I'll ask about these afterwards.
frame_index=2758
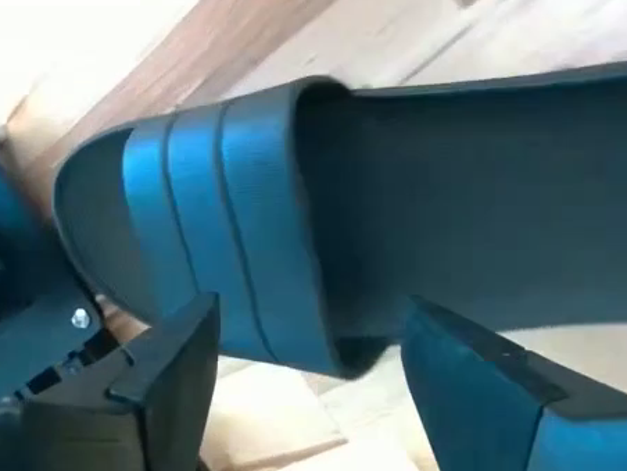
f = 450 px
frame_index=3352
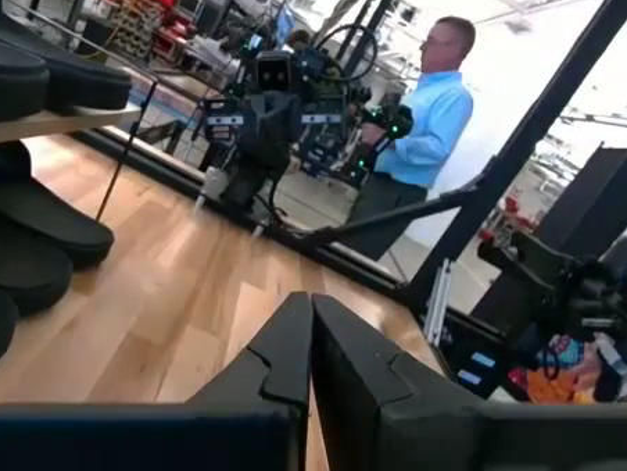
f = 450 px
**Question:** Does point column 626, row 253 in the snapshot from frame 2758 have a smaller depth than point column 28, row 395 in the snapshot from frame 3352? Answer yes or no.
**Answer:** yes

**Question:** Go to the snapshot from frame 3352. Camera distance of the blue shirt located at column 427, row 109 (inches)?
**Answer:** 78.7

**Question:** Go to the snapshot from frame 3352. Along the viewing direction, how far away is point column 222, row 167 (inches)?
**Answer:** 29.0

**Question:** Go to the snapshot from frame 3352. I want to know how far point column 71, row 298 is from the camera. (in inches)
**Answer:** 14.2

